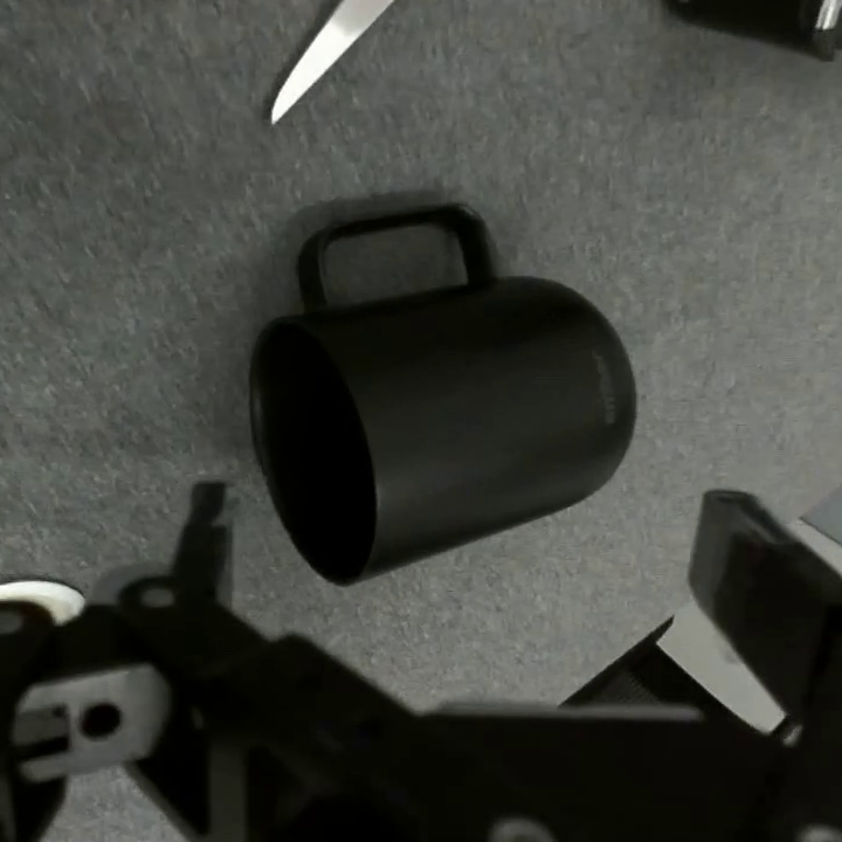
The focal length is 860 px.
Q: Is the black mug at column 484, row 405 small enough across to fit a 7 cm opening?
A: nope
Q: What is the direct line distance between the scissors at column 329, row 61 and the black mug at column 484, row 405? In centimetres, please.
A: The real-world distance between the scissors at column 329, row 61 and the black mug at column 484, row 405 is approximately 10.9 cm.
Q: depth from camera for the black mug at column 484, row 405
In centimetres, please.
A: The black mug at column 484, row 405 sits 23.8 cm from the camera.
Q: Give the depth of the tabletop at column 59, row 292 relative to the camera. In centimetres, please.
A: The camera is separated from the tabletop at column 59, row 292 by 24.8 cm.
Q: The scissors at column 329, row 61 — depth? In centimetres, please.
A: The camera is separated from the scissors at column 329, row 61 by 24.8 cm.
